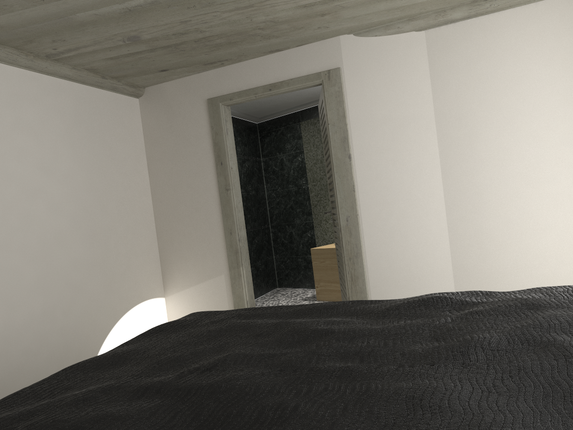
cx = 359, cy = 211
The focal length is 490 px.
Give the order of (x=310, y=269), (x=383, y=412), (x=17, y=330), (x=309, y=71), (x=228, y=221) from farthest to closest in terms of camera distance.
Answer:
(x=310, y=269) > (x=228, y=221) > (x=309, y=71) > (x=17, y=330) > (x=383, y=412)

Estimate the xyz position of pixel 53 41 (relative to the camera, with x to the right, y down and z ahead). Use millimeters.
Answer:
(-2302, -1281, 3682)

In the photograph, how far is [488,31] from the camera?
13.0 feet

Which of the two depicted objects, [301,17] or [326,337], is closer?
[326,337]

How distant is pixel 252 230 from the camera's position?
7.61 meters

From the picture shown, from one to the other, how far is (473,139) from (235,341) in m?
2.70

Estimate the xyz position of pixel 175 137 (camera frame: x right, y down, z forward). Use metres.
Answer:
(-1.93, -0.77, 5.12)

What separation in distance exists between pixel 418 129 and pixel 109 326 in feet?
11.0

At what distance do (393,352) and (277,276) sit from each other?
6.75 m

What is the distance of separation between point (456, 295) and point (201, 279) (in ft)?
11.2

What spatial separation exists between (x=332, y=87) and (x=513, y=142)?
1.64 m

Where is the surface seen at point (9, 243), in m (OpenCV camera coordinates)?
(-2.61, 0.24, 3.64)

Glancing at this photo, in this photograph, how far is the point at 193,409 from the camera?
56.6 inches

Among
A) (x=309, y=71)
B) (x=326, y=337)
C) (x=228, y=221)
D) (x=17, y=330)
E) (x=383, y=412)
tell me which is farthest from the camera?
(x=228, y=221)

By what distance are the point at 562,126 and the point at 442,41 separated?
3.96 feet

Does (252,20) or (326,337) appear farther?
(252,20)

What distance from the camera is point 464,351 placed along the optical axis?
1.62 metres

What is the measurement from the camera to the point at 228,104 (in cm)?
484

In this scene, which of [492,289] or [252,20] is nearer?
[252,20]

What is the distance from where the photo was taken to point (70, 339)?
4.07 m

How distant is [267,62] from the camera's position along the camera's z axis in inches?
182

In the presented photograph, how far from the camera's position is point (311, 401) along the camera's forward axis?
4.49ft

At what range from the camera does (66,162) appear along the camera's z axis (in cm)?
424
